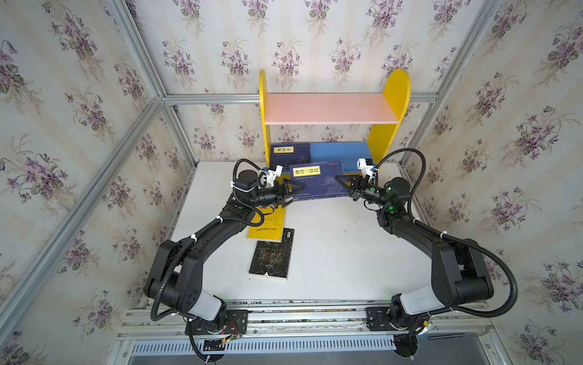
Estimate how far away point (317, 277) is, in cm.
84.1
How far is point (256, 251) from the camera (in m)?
0.889
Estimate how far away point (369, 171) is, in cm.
76.6
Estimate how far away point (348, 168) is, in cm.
77.9
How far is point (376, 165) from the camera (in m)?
0.768
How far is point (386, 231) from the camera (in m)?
0.689
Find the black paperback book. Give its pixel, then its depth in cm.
(271, 258), 86.6 cm
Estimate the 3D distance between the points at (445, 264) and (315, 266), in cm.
49.8
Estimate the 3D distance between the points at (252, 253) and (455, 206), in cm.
86.4
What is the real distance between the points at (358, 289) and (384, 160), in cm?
47.5
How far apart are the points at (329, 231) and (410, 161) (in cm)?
66.9
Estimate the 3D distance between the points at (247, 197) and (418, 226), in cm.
47.4
